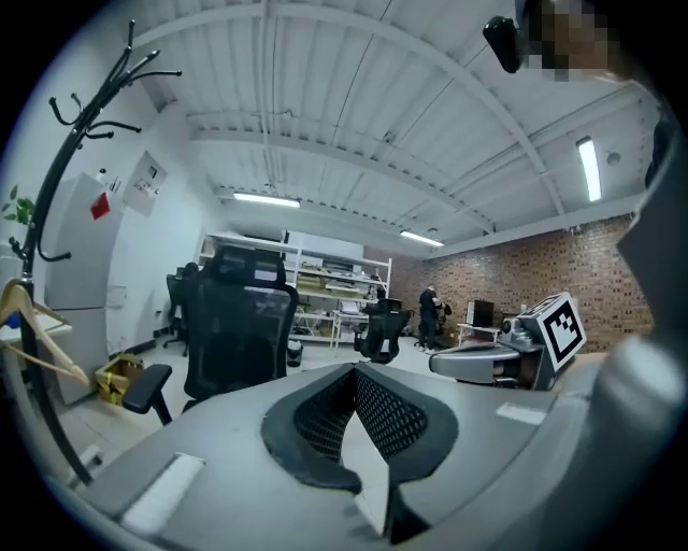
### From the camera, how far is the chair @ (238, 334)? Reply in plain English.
Seen from the camera, the chair @ (238, 334) lies at a depth of 0.59m.

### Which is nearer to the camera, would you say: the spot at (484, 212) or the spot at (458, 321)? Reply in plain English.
The nearer to the camera, of the spot at (484, 212) and the spot at (458, 321), is the spot at (484, 212).

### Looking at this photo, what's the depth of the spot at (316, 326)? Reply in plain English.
The spot at (316, 326) is at a depth of 3.02m.

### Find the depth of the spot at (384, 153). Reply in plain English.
Seen from the camera, the spot at (384, 153) lies at a depth of 1.70m.

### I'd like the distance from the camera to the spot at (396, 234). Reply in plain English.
The depth of the spot at (396, 234) is 3.67m.

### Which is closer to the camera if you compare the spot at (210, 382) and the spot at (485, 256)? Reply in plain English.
In this photo, of the spot at (210, 382) and the spot at (485, 256), the one closer to the camera is the spot at (210, 382).

